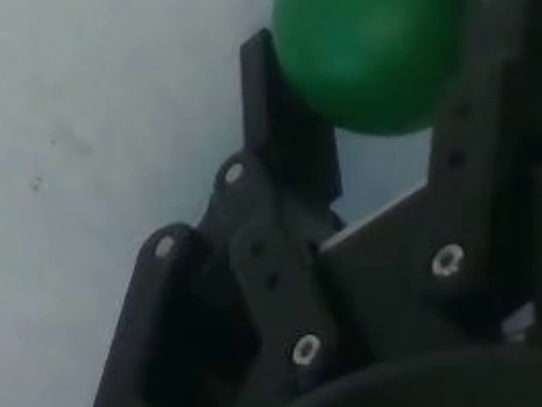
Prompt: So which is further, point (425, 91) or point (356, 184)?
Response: point (356, 184)

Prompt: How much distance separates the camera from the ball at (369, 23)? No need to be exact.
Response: 9 in

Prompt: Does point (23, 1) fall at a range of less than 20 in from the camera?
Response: yes

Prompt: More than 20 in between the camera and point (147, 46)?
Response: no

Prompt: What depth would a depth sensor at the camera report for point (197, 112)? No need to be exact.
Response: 11 in

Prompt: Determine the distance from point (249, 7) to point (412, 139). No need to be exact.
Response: 2 in

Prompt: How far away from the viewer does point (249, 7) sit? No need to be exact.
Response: 11 in

